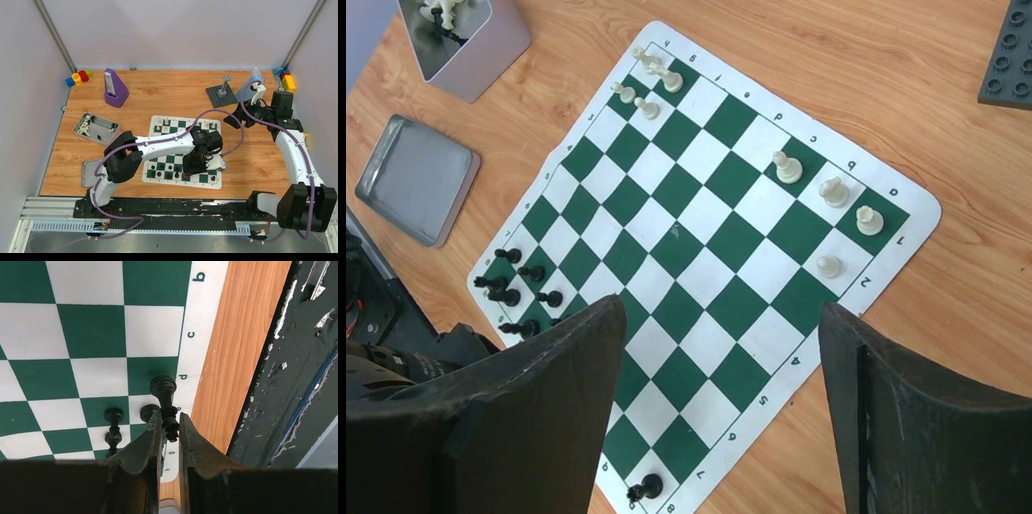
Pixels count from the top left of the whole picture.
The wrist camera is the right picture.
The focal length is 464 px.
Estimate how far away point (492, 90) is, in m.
0.530
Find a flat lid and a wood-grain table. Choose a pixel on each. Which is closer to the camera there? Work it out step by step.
Flat lid: at (416, 175), depth ≈ 55.6 cm
Wood-grain table: at (1019, 234), depth ≈ 28.7 cm
Comparison: 28.7 < 55.6
Answer: wood-grain table
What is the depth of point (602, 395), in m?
0.124
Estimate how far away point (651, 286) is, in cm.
38.8
